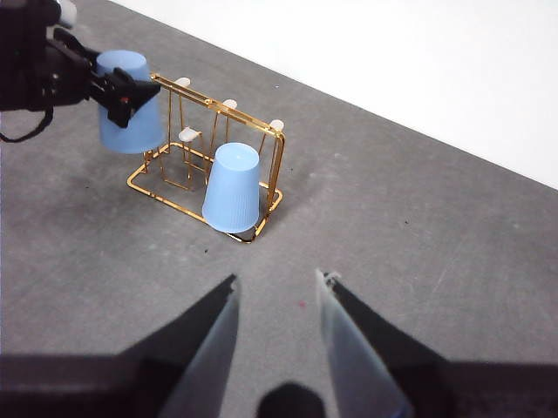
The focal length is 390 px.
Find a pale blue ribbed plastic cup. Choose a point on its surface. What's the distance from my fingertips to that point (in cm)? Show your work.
Where the fingertips would meet: at (289, 301), depth ≈ 12.3 cm
Pale blue ribbed plastic cup: at (231, 205), depth ≈ 51.2 cm
Ahead = object depth - fingertip depth = 51.2 - 12.3 = 38.9 cm
Right of the fingertips ≈ -7.2 cm
Down from the fingertips ≈ -3.3 cm
Straight-line distance = √(ahead² + right² + down²) = √(38.9² + (-7.2)² + (-3.3)²) = 39.7 cm
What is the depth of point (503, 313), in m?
0.591
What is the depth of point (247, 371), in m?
0.471
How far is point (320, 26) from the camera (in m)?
0.822
